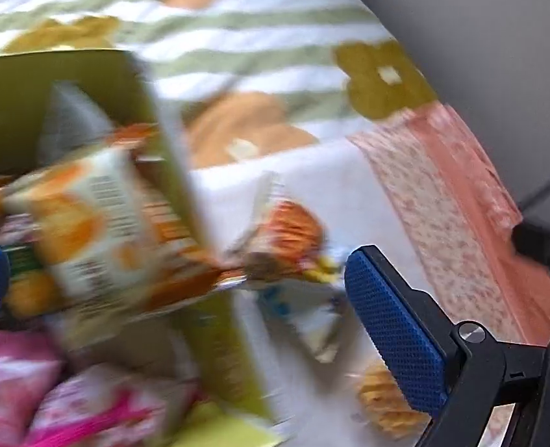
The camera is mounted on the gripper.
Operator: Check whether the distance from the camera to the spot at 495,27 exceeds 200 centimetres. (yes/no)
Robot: no
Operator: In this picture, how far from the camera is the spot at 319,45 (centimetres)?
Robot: The camera is 84.8 centimetres from the spot at 319,45.
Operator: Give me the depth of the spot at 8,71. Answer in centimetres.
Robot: Estimated at 24.7 centimetres.
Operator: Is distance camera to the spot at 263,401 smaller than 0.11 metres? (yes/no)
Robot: no
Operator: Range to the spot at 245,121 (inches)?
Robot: Looks like 26.8 inches.
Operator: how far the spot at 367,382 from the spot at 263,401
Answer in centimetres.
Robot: The distance is about 15.9 centimetres.
